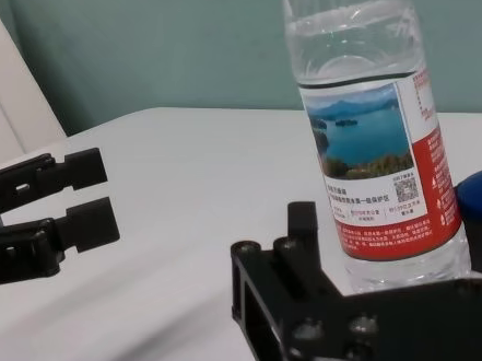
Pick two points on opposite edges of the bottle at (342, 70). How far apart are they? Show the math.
True span ≈ 6.0 cm
Opposite edges: (297, 81), (423, 53)
Span in pixels = √((423 - 297)² + (81 - 53)²) = 129 px
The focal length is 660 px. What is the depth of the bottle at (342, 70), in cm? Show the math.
Distance = focal length × true span / span in pixels = 660 × 6.0 / 129 = 30.7 cm
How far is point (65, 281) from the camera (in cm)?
49.3
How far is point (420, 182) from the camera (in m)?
0.307
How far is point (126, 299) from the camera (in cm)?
44.0
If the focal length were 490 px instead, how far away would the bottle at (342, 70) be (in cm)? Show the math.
Distance = focal length × true span / span in pixels = 490 × 6.0 / 129 = 22.8 cm
